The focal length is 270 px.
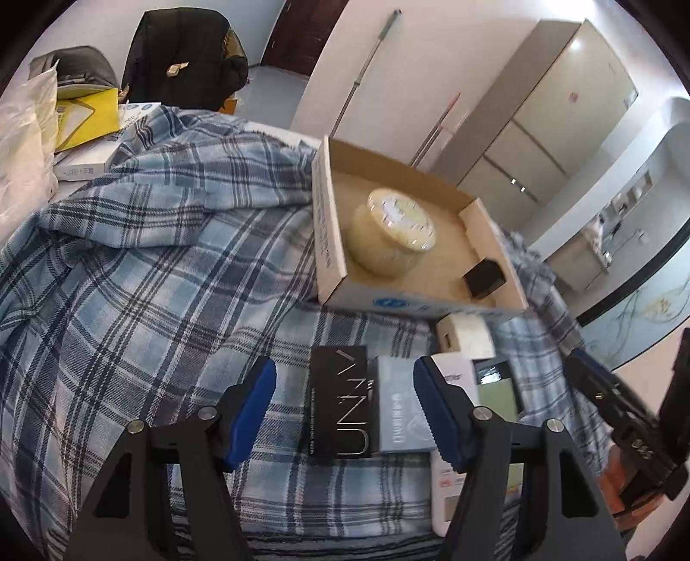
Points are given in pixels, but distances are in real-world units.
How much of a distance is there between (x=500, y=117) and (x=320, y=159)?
126.5 centimetres

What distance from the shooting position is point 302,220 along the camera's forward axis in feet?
0.741

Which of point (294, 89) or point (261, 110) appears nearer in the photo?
point (261, 110)

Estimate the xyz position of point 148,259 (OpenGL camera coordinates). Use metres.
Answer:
(-0.139, 0.023, -0.150)

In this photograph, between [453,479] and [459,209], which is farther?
[459,209]

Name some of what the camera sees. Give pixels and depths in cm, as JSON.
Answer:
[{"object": "black box", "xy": [340, 410], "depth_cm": 13.4}]

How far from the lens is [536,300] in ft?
1.076

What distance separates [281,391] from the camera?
5.73 inches

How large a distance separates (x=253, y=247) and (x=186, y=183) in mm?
78

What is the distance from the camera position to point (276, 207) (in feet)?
0.753

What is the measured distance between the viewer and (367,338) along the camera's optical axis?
0.189 m

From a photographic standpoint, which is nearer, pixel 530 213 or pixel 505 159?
pixel 505 159

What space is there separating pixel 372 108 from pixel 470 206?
1.332 metres

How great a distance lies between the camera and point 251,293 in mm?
171

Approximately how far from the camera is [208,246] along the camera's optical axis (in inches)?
6.98

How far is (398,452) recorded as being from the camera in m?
0.139

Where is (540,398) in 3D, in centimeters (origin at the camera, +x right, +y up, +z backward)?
(24.6, -13.4, -24.7)

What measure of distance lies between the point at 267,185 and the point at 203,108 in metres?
1.211
